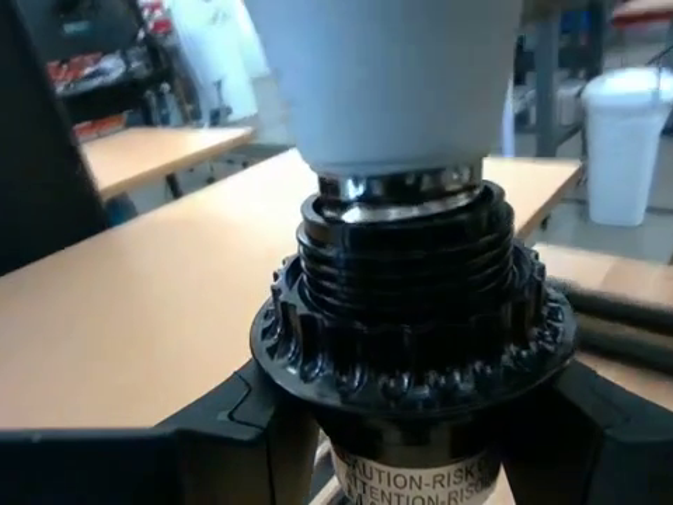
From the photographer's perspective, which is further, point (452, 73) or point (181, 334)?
point (181, 334)

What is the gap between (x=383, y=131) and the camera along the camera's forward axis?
0.209 feet

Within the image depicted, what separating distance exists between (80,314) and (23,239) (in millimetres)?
308

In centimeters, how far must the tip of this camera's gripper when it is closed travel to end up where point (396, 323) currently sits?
4.2

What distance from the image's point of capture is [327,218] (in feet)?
0.237

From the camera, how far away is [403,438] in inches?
2.72

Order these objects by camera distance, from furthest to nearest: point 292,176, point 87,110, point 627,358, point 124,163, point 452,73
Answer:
point 87,110
point 124,163
point 292,176
point 627,358
point 452,73

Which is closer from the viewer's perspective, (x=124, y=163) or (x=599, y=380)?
(x=599, y=380)

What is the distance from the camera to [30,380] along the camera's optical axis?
0.547 meters

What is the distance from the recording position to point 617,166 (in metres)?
1.892

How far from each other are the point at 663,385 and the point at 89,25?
2.228m

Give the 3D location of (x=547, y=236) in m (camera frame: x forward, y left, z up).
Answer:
(2.107, -1.005, 0.077)

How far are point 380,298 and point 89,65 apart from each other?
2.247 meters

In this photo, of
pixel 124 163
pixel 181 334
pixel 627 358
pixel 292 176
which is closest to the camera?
pixel 627 358

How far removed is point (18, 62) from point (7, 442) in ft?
3.222

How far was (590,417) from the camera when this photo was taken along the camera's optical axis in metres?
0.059

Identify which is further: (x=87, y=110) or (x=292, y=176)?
(x=87, y=110)

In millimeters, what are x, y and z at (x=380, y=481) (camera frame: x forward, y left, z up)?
(77, -8, -39)

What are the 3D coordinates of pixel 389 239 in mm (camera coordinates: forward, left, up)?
(67, -8, 2)

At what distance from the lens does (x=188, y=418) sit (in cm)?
6.1

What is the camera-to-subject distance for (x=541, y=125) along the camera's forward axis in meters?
2.075

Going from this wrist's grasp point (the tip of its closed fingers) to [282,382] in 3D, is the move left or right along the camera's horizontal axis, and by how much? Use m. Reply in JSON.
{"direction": "left", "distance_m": 0.024}

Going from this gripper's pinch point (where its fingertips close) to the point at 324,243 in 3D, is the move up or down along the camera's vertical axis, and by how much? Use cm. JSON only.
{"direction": "up", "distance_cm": 2.1}

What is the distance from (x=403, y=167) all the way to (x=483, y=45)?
0.76 inches

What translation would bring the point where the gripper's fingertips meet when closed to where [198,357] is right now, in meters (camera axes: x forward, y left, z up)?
(0.415, 0.172, -0.099)

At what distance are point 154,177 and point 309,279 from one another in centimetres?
121.8

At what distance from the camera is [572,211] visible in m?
2.270
